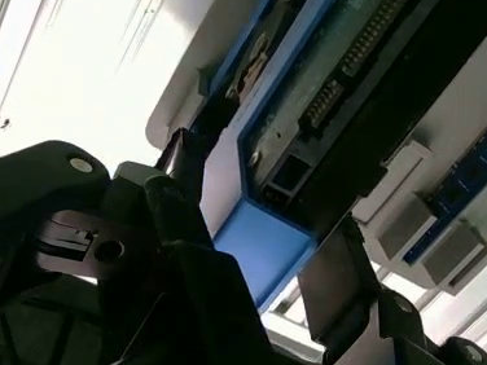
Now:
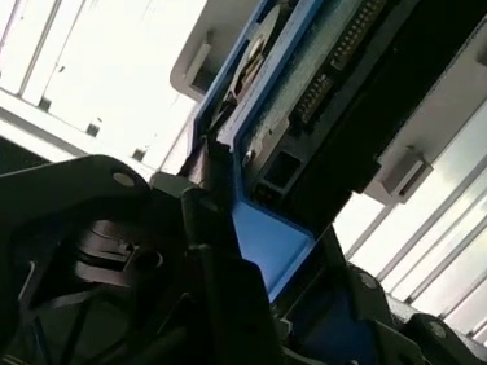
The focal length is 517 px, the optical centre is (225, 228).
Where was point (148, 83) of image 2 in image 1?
[128, 139]
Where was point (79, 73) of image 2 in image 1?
[31, 128]
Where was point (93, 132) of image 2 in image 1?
hidden
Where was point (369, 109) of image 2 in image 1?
moved
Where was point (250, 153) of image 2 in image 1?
moved
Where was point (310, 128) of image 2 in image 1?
moved
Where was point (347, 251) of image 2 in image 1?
hidden
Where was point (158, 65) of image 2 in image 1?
[141, 115]
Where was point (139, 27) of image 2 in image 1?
[112, 65]
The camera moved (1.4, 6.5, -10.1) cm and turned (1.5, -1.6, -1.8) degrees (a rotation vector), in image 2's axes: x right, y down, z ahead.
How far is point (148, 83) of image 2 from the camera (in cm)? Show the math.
In image 1: (128, 139)
Lens distortion: small
Corrected for the turn = (128, 139) rotated by (-1.5, 1.6, 1.8) degrees = (146, 151)
Parallax in y = 151 - 83 = 68 px
Pixels from centre = 151 - 228 = -77 px
Depth = (focal length * move down - pixels from centre * move ahead) / parallax = (517 * 6.5 - (-77) * (-10.1)) / 68 = (3360.5 - 777.7) / 68 = 2582.8 / 68 = 38.0 cm
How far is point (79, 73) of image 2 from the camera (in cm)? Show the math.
In image 1: (31, 128)
Lens distortion: small
Corrected for the turn = (31, 128) rotated by (-1.5, 1.6, 1.8) degrees = (51, 137)
Parallax in y = 137 - 73 = 64 px
Pixels from centre = 137 - 228 = -91 px
Depth = (focal length * move down - pixels from centre * move ahead) / parallax = (517 * 6.5 - (-91) * (-10.1)) / 64 = (3360.5 - 919.1) / 64 = 2441.4 / 64 = 38.1 cm
